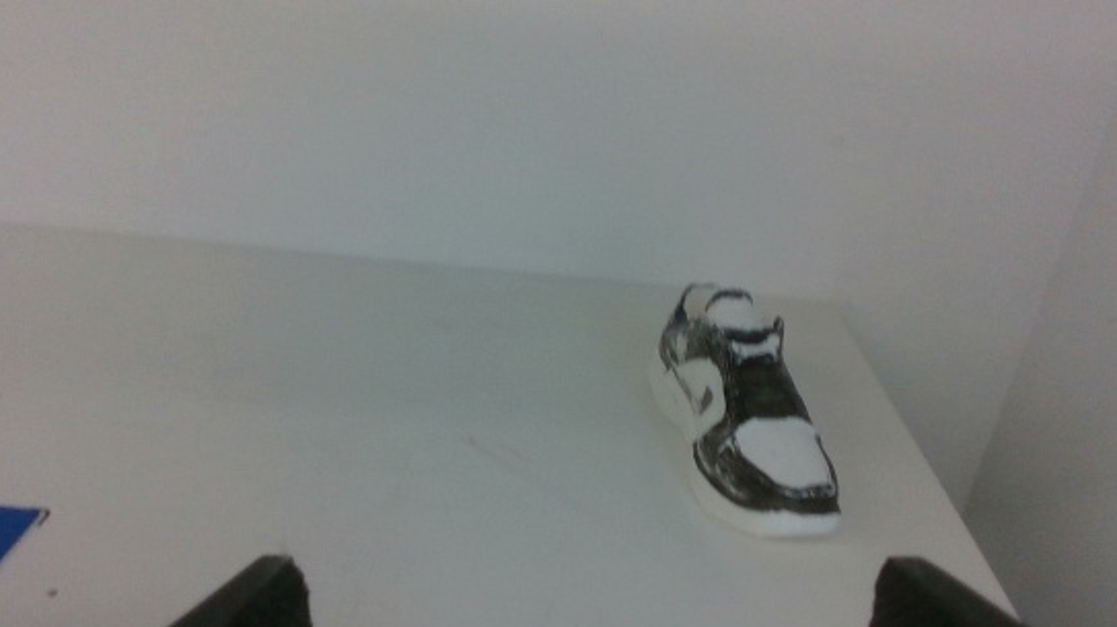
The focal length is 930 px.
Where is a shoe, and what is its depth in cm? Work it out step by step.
Location: (721, 381)
Endpoints: (686, 434), (798, 395)
Apparent size = √((798 − 686)² + (434 − 395)²) = 119 px
True size ≈ 5.8 cm
Distance = focal length × true size ÷ apparent size = 930 × 5.8 ÷ 119 = 45.3 cm
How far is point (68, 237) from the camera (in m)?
0.62
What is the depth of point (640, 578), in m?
0.39
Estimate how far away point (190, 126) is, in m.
0.60
